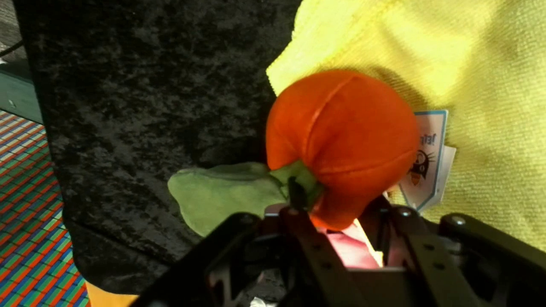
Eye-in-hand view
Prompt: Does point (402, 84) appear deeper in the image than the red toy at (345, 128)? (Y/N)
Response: Y

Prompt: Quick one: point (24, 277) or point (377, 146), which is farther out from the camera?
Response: point (24, 277)

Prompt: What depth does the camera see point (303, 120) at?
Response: about 14 cm

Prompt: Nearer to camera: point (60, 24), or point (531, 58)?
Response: point (531, 58)

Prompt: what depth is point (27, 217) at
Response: about 98 cm

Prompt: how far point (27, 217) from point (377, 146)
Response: about 120 cm

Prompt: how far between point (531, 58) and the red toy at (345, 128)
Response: about 7 cm

